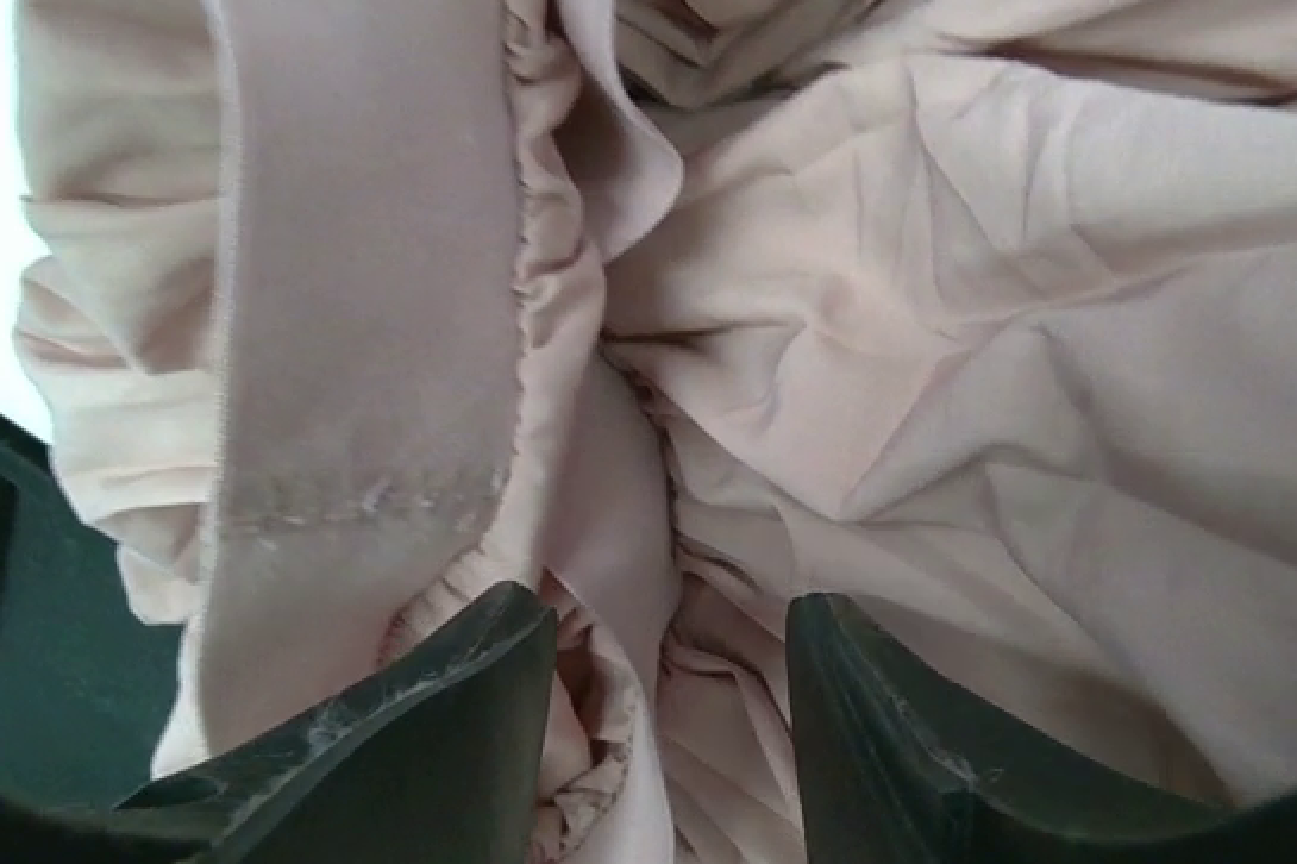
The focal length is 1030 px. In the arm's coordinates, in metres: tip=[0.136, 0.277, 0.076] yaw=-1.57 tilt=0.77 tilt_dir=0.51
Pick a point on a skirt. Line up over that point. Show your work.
Skirt: pixel (610, 493)
Where the gripper would land: (738, 562)
Gap right in the image ≈ -0.015 m
Gap up in the image ≈ 0.013 m
Image right, in the arm's axes = (cos(yaw), sin(yaw)) = (cos(-1.57), sin(-1.57)) = (0.001, -1.000)
Image up, in the arm's axes = (-sin(yaw), cos(yaw)) = (1.000, 0.001)
Move = gap right × image right + gap up × image up = -0.015 × (0.001, -1.000) + 0.013 × (1.000, 0.001) = (0.013, 0.015) m
New position = tip + move = (0.136, 0.277) + (0.013, 0.015) = (0.149, 0.292) m
Length of the move = √(0.013² + 0.015²) = 0.01985 m
Lined up to begin with (within 0.02 m)? 0.01985 < 0.02, so yes
